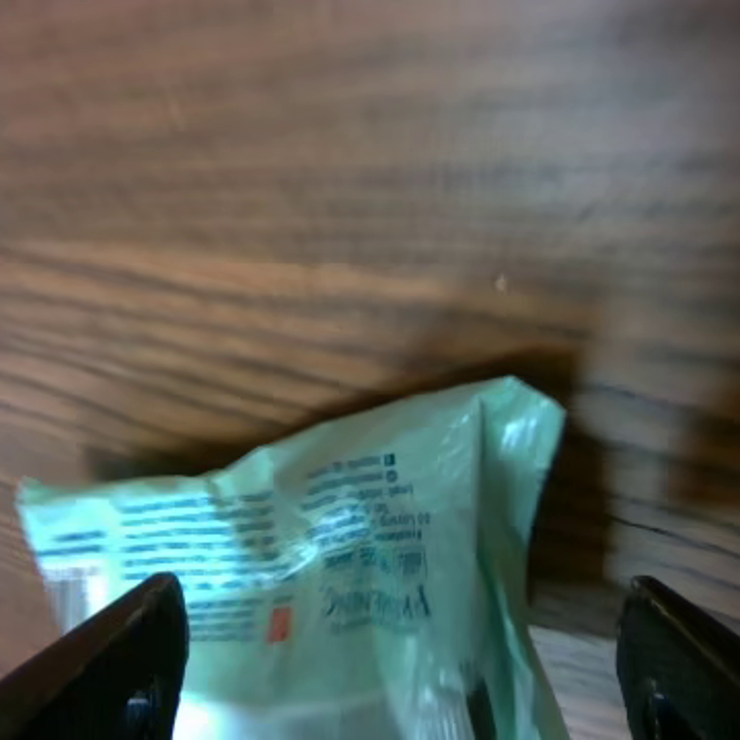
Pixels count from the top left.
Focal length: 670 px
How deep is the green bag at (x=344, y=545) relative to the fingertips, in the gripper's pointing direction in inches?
0.6

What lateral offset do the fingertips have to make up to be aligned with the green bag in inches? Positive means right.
-0.3

